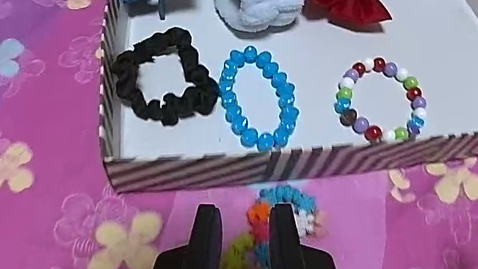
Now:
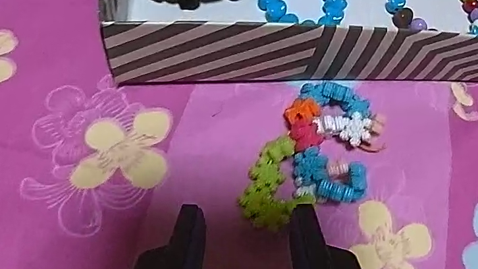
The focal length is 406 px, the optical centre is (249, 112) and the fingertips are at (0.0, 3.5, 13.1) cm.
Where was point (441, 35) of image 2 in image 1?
[371, 143]
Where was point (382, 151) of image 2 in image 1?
[324, 238]
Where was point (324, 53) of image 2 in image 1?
[275, 165]
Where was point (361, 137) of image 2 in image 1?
[306, 229]
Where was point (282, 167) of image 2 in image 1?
[245, 256]
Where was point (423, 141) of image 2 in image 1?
[360, 226]
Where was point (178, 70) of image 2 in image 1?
[163, 184]
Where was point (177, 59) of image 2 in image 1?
[162, 177]
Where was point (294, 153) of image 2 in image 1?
[253, 245]
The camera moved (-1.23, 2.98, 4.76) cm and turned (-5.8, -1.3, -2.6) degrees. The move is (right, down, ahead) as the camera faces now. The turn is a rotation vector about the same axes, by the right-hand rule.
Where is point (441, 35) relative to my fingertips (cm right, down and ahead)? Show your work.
Same point in image 1: (371, 143)
Lens distortion: too large to triangulate
Estimated depth ≈ 14.5 cm
Right of the camera ≈ 7.6 cm
Down from the camera ≈ -3.0 cm
Offset = (right, down, depth) - fingertips = (7.6, -3.0, 14.5) - (0.0, 3.5, 13.1) = (7.6, -6.5, 1.4) cm
Would closing now pinch that exact spot? no
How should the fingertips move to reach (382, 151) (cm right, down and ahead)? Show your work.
Same point in image 1: (324, 238)
Lens distortion: small
Corrected for the turn = (324, 238) rotated by (5.8, 1.3, 2.6) degrees = (327, 198)
Disparity in x = 327 - 382 = -55 px
Pixels from centre = 327 - 249 = 78 px
Depth = (focal length · move right - pixels from centre · move ahead) / disparity = (406 · (-1.23) - 78 · 4.76) / (-55) = (-499.38 - 371.28) / (-55) = -870.66 / (-55) = 15.8 cm
Right of the camera ≈ 5.4 cm
Down from the camera ≈ 1.6 cm
Offset = (right, down, depth) - fingertips = (5.4, 1.6, 15.8) - (0.0, 3.5, 13.1) = (5.4, -1.9, 2.7) cm
Would closing now pinch that exact spot? no
